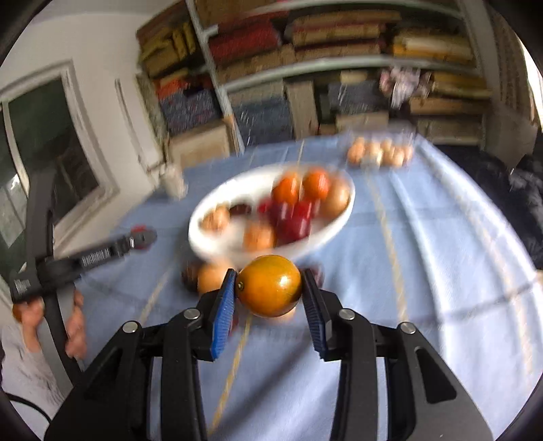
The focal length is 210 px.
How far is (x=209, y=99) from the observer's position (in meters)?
1.320

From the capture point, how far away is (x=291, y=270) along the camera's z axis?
0.381ft

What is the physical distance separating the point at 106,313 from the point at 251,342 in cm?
26.6

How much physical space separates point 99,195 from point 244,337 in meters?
1.533

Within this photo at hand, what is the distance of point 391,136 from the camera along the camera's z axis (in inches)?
14.64

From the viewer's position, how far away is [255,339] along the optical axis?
182 millimetres

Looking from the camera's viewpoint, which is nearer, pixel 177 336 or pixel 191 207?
pixel 177 336

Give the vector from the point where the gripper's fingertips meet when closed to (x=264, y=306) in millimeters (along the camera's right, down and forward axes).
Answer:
(-3, 10, -19)

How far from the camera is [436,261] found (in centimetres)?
18.0

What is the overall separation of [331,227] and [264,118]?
1.290 metres

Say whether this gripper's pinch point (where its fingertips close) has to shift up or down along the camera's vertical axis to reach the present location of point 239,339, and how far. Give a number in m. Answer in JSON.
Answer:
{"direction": "down", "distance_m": 0.080}

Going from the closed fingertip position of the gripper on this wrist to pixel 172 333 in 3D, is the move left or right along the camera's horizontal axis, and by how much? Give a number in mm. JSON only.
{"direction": "left", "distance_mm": 36}

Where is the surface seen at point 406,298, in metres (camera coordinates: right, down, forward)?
(0.138, 0.075, 0.165)

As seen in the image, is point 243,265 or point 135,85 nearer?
point 243,265

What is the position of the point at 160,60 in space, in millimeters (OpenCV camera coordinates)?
(-863, -1313, 1120)

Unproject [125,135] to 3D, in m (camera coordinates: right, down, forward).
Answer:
(-1.068, -0.663, 1.195)

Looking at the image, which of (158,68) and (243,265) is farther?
(158,68)

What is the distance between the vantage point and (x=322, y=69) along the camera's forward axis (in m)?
1.050

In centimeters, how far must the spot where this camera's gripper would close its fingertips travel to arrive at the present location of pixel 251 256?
12.7

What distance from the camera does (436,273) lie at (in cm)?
16.9

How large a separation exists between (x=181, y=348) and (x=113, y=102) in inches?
68.95

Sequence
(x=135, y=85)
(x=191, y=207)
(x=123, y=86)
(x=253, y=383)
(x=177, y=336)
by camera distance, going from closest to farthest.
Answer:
(x=177, y=336), (x=253, y=383), (x=191, y=207), (x=123, y=86), (x=135, y=85)

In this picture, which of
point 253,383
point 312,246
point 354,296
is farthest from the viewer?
point 312,246

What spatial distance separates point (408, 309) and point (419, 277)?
0.137ft

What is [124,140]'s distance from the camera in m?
1.189

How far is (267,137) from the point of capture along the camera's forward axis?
137.5 centimetres

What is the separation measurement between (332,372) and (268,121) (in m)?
1.428
